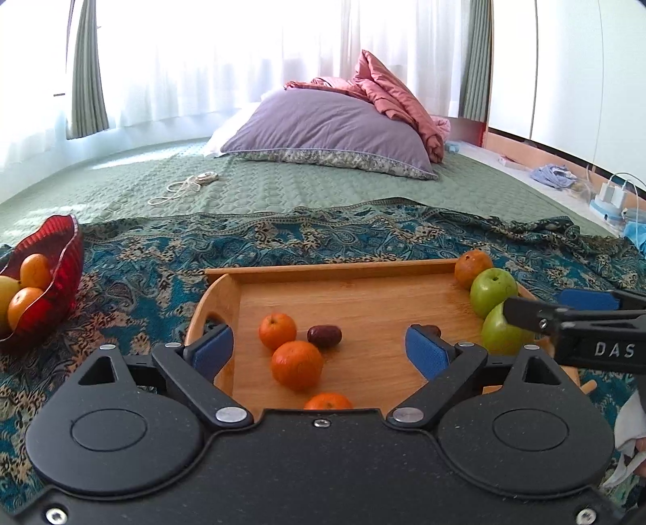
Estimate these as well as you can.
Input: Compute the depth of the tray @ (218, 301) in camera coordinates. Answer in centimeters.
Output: Around 29.1 cm.
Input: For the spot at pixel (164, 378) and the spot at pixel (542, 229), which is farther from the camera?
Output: The spot at pixel (542, 229).
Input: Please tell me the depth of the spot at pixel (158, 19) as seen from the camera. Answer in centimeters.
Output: Around 103.4 cm.
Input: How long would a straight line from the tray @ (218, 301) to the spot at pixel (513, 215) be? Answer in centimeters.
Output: Around 68.4 cm.
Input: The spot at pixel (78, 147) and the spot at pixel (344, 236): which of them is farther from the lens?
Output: The spot at pixel (78, 147).
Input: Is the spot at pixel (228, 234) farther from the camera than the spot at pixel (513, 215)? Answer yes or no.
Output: No.
